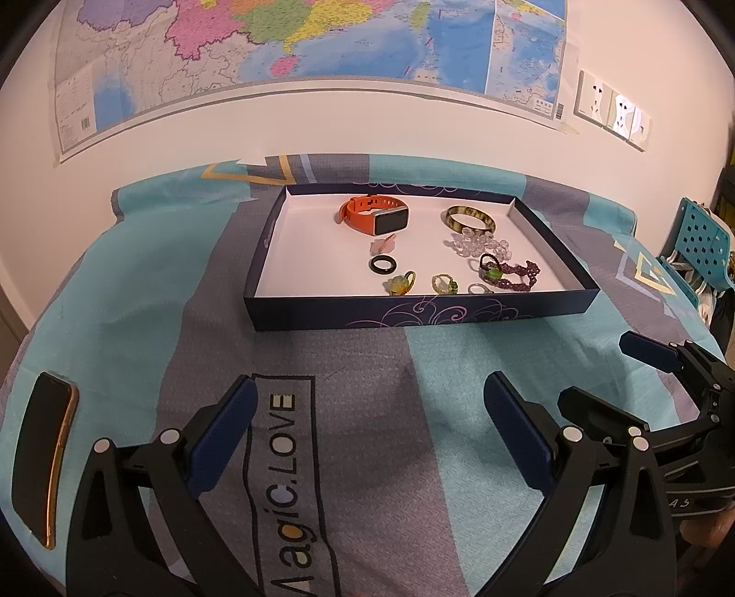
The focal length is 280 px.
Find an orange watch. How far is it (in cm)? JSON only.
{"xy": [391, 216], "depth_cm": 26.9}
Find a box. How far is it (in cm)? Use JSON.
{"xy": [310, 276], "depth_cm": 22.6}
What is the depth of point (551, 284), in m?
0.244
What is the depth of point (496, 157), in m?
0.368
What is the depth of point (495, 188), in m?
0.380
